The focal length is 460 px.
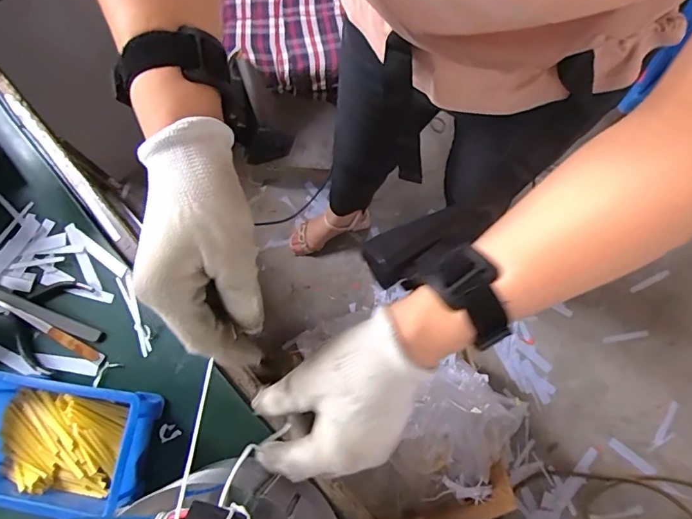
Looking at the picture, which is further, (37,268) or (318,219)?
(318,219)

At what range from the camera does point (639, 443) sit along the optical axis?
110.2cm

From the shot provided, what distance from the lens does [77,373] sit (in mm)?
421

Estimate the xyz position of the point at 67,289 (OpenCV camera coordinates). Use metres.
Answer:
(-0.272, 0.029, 0.441)

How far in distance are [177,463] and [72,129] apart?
109.5 centimetres

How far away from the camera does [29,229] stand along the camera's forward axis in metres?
0.461

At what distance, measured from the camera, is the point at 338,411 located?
0.838ft

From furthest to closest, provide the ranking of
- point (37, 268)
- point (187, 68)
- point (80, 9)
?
point (80, 9)
point (37, 268)
point (187, 68)

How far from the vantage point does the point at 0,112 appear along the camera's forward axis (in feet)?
1.702

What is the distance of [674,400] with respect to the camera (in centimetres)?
111.3

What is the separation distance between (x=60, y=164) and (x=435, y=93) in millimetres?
402

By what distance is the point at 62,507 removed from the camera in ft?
1.139

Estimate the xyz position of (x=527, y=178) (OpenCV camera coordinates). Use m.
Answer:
(0.221, -0.099, 0.564)

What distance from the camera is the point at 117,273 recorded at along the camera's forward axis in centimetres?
43.7

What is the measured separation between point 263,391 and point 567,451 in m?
1.044

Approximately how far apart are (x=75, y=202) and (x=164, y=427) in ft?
0.825

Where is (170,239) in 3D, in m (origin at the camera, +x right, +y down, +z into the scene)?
(-0.086, -0.010, 0.223)

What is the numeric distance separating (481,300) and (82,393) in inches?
12.76

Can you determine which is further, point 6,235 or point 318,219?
point 318,219

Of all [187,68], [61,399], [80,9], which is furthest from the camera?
[80,9]

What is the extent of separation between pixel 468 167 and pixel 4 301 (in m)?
0.580

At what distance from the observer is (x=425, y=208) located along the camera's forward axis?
1293mm

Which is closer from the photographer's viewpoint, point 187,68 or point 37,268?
point 187,68
